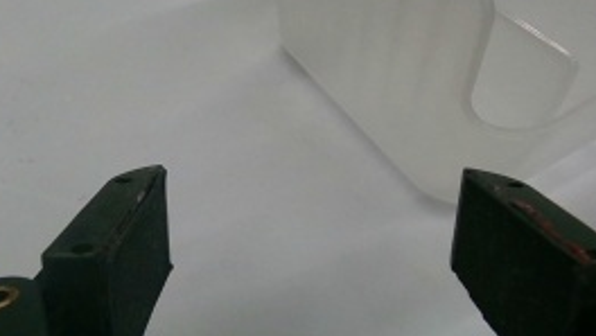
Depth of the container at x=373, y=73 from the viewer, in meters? 0.182 meters, roughly.
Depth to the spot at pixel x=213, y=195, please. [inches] Somewhere near 7.3 inches.
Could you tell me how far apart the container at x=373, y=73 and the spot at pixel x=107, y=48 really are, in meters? 0.135 meters
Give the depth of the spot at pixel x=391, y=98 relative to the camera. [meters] It's roughly 0.179 meters from the lens.
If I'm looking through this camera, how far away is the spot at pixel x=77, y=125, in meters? Roughly 0.203 meters.
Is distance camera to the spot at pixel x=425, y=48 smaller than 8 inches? yes
